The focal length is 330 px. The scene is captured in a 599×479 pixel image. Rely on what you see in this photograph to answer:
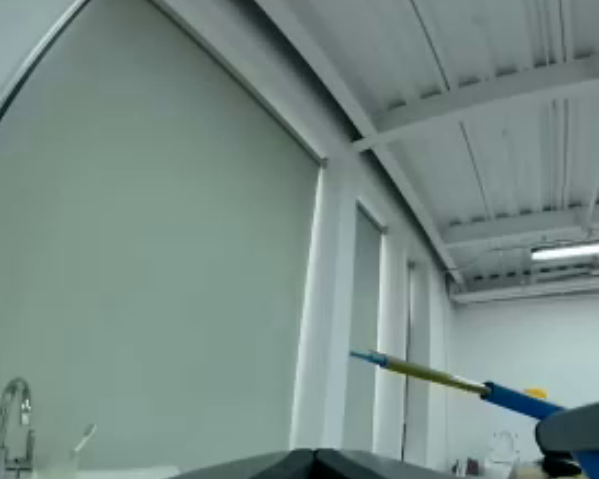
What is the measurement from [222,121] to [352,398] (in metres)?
1.778

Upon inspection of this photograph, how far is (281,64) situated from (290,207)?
2.446 feet

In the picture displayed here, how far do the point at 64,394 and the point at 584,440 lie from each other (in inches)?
41.72

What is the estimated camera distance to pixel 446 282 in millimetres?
3910

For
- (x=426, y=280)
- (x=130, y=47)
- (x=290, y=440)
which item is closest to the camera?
(x=130, y=47)

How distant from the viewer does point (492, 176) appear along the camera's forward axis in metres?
2.457

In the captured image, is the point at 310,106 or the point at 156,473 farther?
the point at 310,106

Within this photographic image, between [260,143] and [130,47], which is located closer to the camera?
[130,47]

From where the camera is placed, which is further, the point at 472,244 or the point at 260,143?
the point at 472,244

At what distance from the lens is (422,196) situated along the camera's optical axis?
2.804 metres

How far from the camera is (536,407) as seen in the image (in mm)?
190

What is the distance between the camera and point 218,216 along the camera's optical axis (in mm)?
1360

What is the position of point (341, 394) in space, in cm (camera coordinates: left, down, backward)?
(-21.7, 80.3, -159.1)

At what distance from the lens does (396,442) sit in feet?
6.742

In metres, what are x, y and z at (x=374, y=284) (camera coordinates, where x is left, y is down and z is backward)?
(-0.575, 0.341, -2.494)

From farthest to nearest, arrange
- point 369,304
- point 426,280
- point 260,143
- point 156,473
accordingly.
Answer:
point 426,280
point 369,304
point 260,143
point 156,473

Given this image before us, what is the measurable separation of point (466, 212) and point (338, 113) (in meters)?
1.659

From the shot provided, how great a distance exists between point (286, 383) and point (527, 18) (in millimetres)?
2226

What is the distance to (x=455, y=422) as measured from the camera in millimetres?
3419

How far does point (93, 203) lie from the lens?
0.942 metres

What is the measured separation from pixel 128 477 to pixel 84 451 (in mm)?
152

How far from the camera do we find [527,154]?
2.169 m

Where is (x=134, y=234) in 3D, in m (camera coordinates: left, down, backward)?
(0.541, -0.029, -1.041)
